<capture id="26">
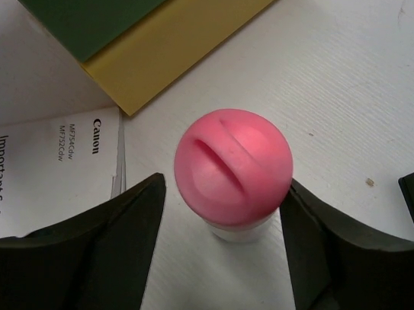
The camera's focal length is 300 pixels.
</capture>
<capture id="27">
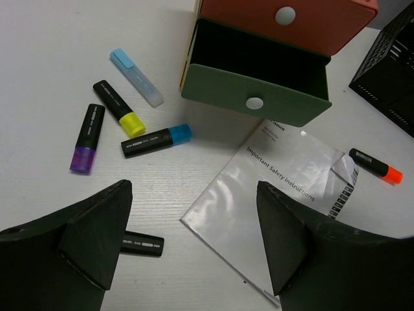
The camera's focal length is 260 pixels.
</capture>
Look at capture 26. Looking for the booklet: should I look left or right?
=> left
